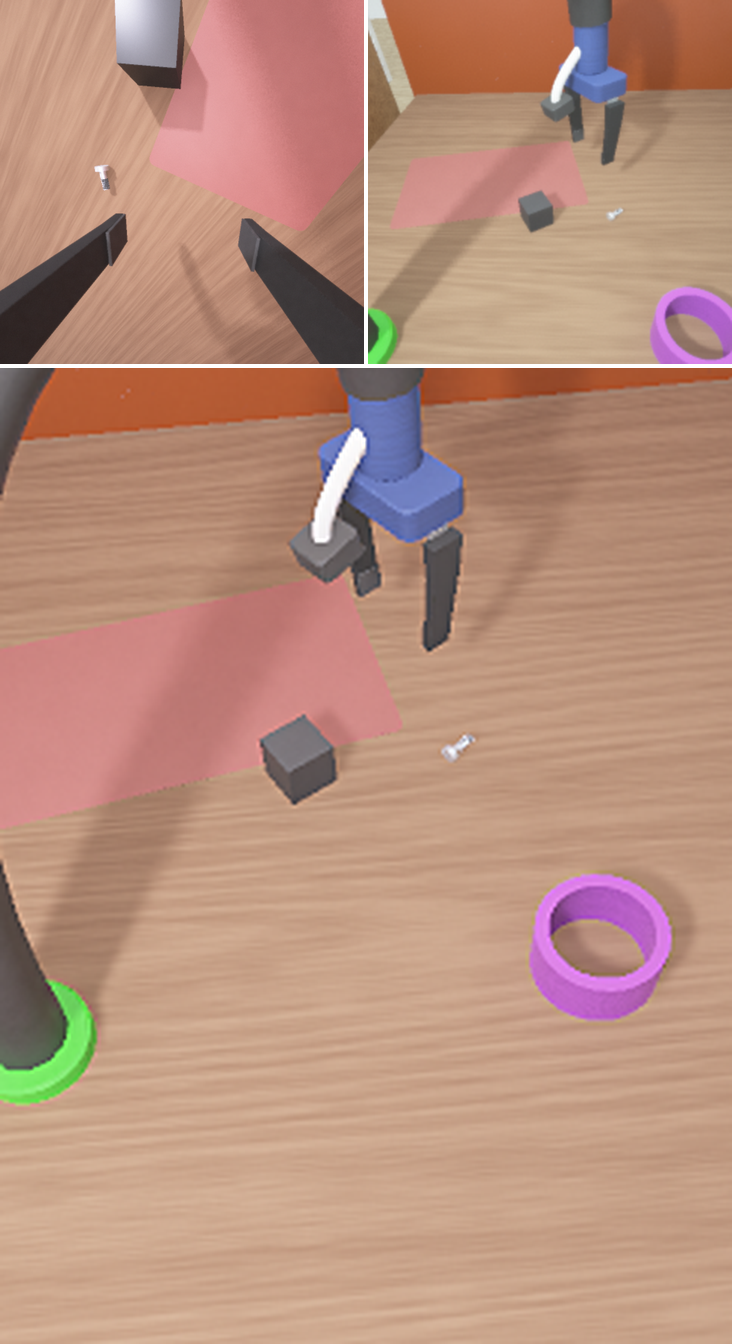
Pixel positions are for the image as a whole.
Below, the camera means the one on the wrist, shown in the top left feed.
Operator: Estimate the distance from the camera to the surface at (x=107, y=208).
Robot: 19.3 cm
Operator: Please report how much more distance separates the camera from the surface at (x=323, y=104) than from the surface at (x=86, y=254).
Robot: 7.3 cm
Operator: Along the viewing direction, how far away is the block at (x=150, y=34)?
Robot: 10.3 cm
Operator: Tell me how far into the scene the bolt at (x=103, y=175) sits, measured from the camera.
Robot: 17.0 cm
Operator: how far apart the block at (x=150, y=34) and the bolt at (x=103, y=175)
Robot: 13.5 cm
